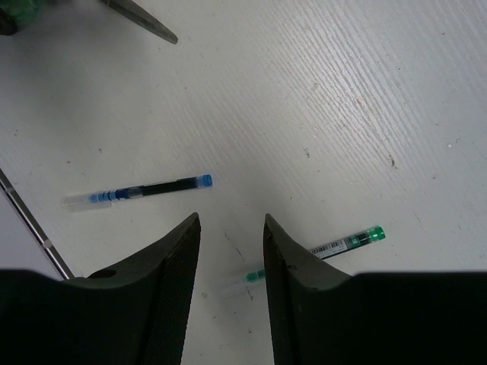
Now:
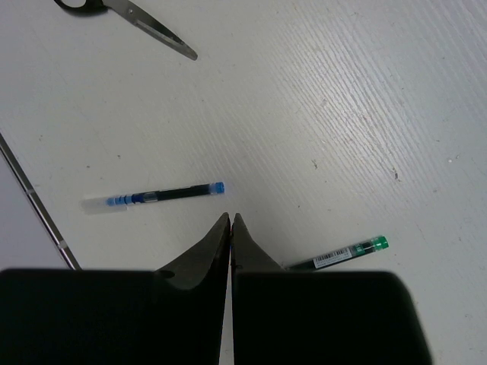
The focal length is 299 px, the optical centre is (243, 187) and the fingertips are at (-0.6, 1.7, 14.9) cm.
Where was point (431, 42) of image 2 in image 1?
[430, 16]
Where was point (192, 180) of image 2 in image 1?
[178, 173]
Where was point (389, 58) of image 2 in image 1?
[385, 36]
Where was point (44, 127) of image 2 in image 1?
[19, 121]
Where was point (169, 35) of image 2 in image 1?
[145, 16]
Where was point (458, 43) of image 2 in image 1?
[459, 17]
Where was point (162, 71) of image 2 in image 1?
[140, 56]
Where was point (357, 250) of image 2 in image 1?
[353, 242]
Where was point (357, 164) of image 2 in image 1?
[351, 152]
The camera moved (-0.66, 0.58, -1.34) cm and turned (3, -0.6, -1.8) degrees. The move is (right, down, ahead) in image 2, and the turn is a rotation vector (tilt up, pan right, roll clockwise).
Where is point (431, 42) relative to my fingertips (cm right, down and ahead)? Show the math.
Same point in image 1: (430, 16)
Lens distortion: small
Without the rotation = (430, 16) rotated by (-3, 0.6, 1.8) degrees = (434, 41)
Parallax in x = 434 - 431 = 3 px, too small to triangulate
Estimated depth ≈ 21.4 cm
Right of the camera ≈ 13.7 cm
Down from the camera ≈ -10.5 cm
From the fingertips = (right, down, depth) - fingertips = (13.7, -10.5, 21.4) - (-0.6, 1.7, 14.9) = (14.3, -12.2, 6.5) cm
Is that point where the fingertips would close? no
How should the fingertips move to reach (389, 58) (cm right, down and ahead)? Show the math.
Same point in image 1: (385, 36)
Lens distortion: small
Without the rotation = (385, 36) rotated by (-3, 0.6, 1.8) degrees = (390, 59)
Parallax in x = 390 - 389 = 1 px, too small to triangulate
Estimated depth ≈ 22.1 cm
Right of the camera ≈ 11.0 cm
Down from the camera ≈ -9.6 cm
From the fingertips = (right, down, depth) - fingertips = (11.0, -9.6, 22.1) - (-0.6, 1.7, 14.9) = (11.6, -11.3, 7.2) cm
Is that point where the fingertips would close? no
